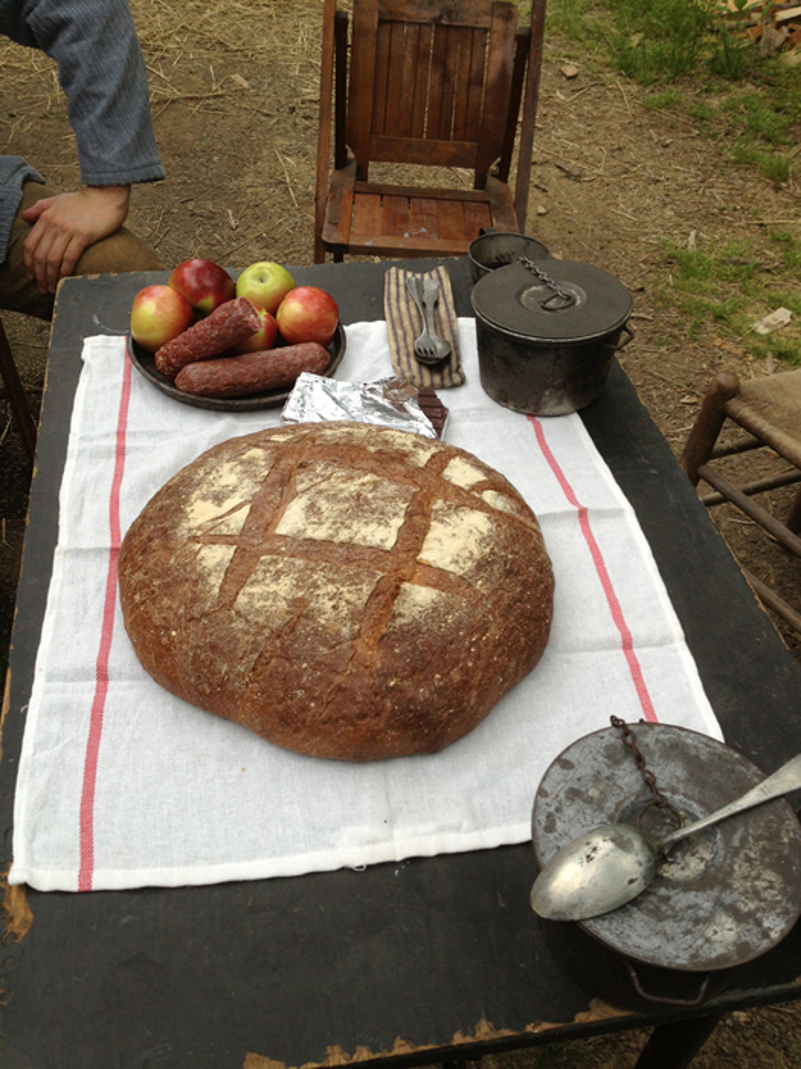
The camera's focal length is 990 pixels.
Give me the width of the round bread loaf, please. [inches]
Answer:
roughly 14.0 in
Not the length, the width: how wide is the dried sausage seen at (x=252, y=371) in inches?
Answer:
1.7 in, roughly.
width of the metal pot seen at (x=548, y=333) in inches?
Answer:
Around 6.9 in across.
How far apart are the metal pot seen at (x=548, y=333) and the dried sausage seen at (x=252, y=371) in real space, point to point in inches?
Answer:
My estimate is 12.2 in.
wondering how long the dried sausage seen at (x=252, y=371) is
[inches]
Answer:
I make the dried sausage seen at (x=252, y=371) about 6.5 in.
